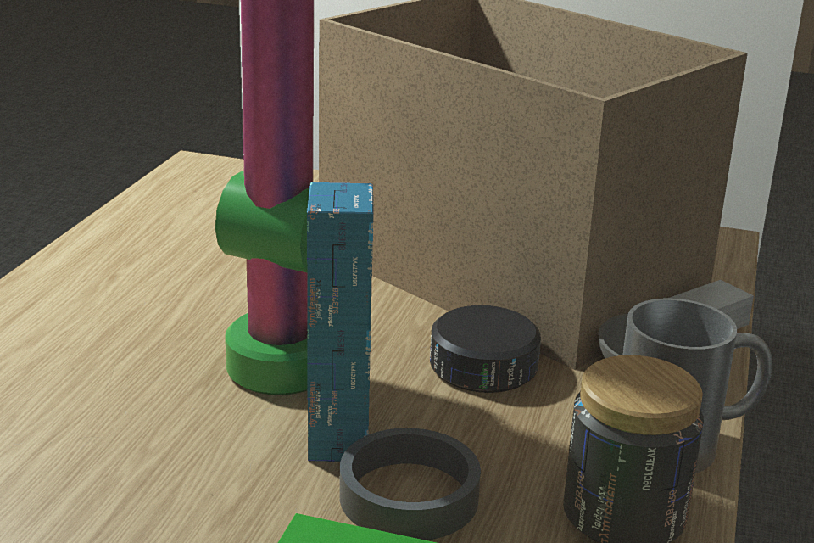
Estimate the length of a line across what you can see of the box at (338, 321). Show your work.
Physical size ≈ 4.1 cm
Opposite edges: (307, 321), (370, 321)
Size in pixels = 370 - 307 = 63 px
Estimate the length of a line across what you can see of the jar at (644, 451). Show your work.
Physical size ≈ 7.6 cm
Opposite edges: (570, 443), (697, 457)
Size in pixels = sqrt((697 - 570)^2 + (457 - 443)^2) = 128 px
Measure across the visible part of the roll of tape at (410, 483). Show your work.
Physical size ≈ 8.8 cm
Opposite edges: (340, 476), (478, 490)
Size in pixels = sqrt((478 - 340)^2 + (490 - 476)^2) = 139 px
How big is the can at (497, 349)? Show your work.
Physical size ≈ 8.3 cm
Opposite edges: (431, 349), (539, 349)
Size in pixels = 539 - 431 = 108 px
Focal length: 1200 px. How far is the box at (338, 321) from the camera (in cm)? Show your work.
Depth = focal length * physical size / size in pixels = 1200 * 4.1 / 63 = 78.1 cm
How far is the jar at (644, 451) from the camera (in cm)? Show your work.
Depth = focal length * physical size / size in pixels = 1200 * 7.6 / 128 = 71.2 cm
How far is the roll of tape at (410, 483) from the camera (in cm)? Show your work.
Depth = focal length * physical size / size in pixels = 1200 * 8.8 / 139 = 76.0 cm
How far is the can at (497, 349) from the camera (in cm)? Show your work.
Depth = focal length * physical size / size in pixels = 1200 * 8.3 / 108 = 92.2 cm
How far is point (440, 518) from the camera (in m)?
0.75
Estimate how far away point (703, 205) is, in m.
1.01
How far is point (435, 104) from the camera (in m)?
0.97
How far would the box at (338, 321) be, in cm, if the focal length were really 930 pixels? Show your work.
Depth = focal length * physical size / size in pixels = 930 * 4.1 / 63 = 60.5 cm
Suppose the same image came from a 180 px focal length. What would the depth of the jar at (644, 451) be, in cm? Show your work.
Depth = focal length * physical size / size in pixels = 180 * 7.6 / 128 = 10.7 cm
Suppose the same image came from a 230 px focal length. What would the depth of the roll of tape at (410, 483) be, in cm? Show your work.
Depth = focal length * physical size / size in pixels = 230 * 8.8 / 139 = 14.6 cm
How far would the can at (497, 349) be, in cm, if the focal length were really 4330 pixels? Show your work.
Depth = focal length * physical size / size in pixels = 4330 * 8.3 / 108 = 332.8 cm
